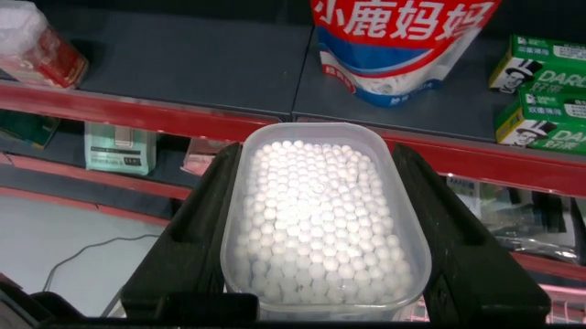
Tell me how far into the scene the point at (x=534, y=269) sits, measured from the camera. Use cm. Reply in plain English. The camera sees the point at (x=534, y=269) at a depth of 63.5 cm.
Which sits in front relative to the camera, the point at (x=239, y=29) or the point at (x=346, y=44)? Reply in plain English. Between the point at (x=239, y=29) and the point at (x=346, y=44), the lens is nearest to the point at (x=346, y=44).
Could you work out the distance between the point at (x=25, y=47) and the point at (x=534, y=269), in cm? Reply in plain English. The Euclidean distance from the point at (x=25, y=47) to the point at (x=534, y=269) measures 92.9 cm.
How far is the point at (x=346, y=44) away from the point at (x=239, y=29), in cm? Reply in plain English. The real-world distance between the point at (x=346, y=44) and the point at (x=239, y=29) is approximately 16.6 cm.
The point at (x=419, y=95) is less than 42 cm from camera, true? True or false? True
